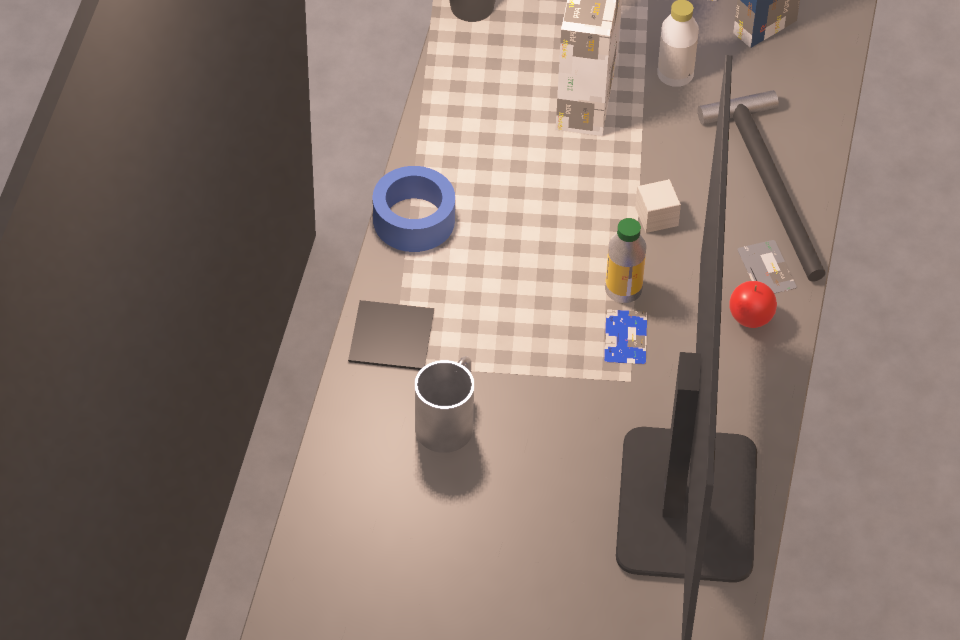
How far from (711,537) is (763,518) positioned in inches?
3.03

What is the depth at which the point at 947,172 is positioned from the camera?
5.157m

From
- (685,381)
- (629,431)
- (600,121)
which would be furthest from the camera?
(600,121)

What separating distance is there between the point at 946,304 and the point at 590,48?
1.377m

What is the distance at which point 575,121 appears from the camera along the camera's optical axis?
12.906 ft

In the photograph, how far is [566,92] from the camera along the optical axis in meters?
3.890

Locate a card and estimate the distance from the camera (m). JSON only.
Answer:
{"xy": [625, 336], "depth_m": 3.736}

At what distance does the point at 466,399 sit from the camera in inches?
139.88

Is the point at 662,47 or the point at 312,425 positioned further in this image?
the point at 662,47

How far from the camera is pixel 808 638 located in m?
4.555

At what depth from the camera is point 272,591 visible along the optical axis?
3.490 meters

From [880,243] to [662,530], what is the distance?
163.6 cm

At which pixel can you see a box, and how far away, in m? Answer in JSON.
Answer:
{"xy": [587, 64], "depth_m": 3.839}

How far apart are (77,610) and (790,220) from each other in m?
1.084

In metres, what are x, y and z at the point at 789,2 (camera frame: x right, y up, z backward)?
(0.438, 0.449, -4.040)

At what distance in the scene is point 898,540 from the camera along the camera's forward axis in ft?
15.327

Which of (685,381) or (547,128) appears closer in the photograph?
(685,381)

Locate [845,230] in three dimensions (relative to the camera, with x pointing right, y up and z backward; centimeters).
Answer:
(64.9, 15.9, -507.1)

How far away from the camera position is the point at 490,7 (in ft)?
13.341
